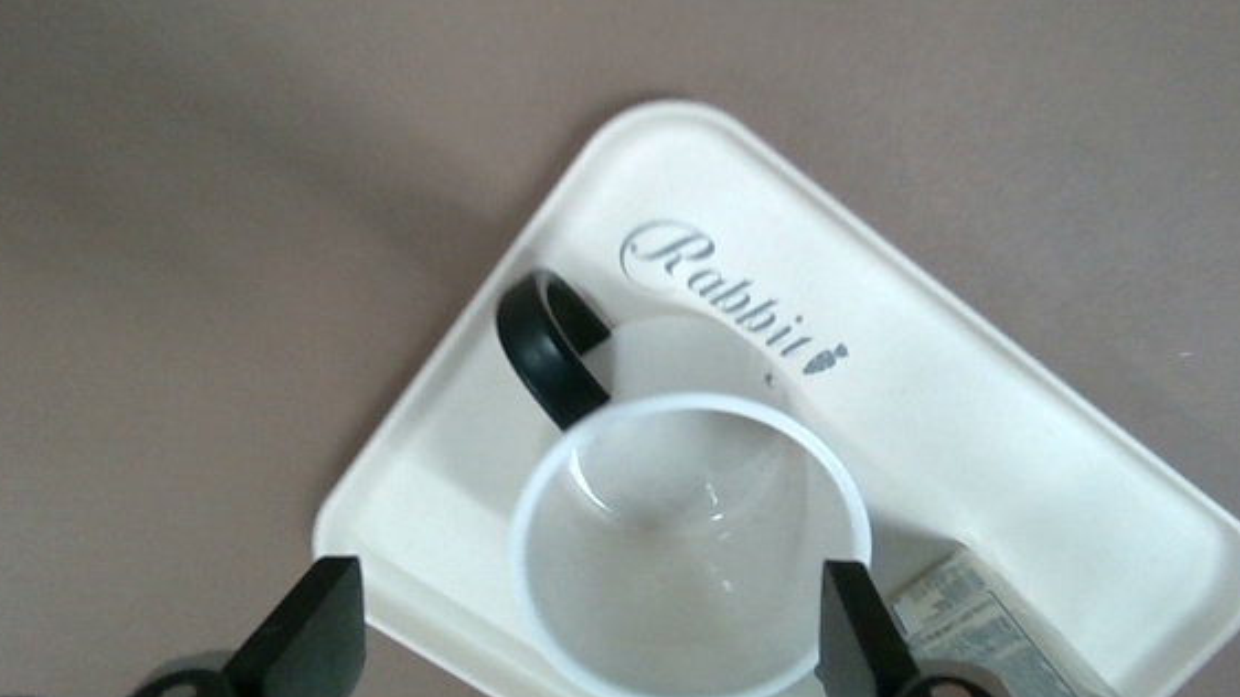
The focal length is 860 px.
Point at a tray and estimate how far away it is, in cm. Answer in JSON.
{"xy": [974, 451], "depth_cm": 31.0}
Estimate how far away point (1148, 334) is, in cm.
30.5
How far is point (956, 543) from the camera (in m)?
0.32
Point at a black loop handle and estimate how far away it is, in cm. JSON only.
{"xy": [546, 325], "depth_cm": 22.3}
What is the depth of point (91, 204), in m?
0.28
